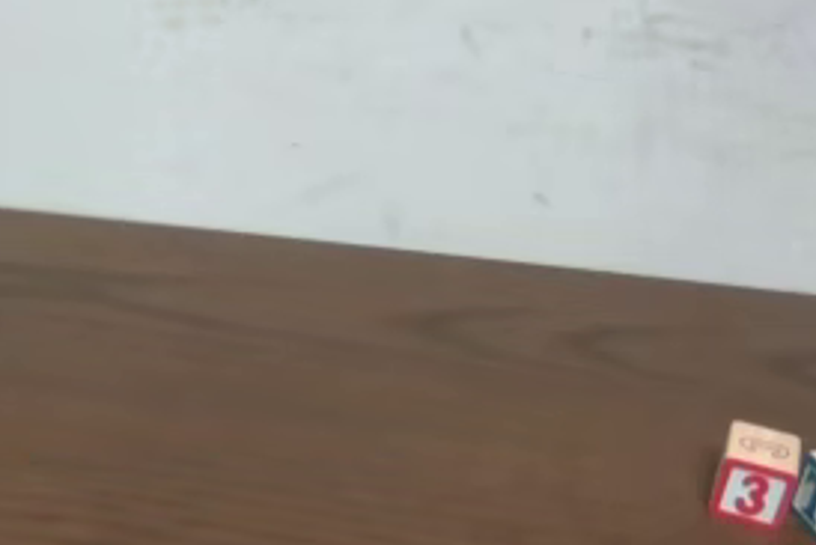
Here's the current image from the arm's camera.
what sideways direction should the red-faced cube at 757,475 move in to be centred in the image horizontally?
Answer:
left
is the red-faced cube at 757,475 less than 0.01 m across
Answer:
nope
